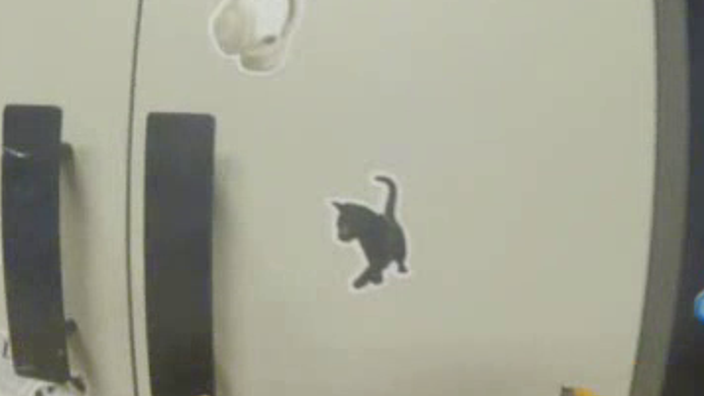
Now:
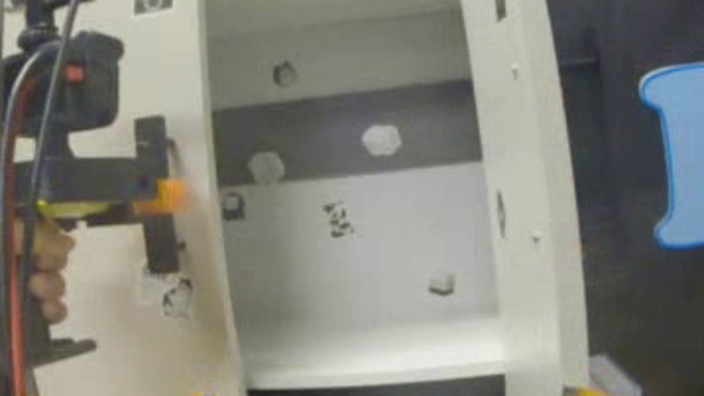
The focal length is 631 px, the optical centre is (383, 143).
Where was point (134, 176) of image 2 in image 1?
moved
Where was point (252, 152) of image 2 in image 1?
hidden
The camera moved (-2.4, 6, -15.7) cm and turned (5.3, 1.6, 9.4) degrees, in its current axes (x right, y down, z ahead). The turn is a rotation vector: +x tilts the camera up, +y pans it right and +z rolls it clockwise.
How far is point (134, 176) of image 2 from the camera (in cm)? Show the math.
Match in image 1: it moved, so can't triangulate
Depth by eye ≈ 30.8 cm
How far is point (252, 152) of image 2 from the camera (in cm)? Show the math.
Match in image 1: hidden, so can't triangulate
Depth by eye ≈ 85.0 cm
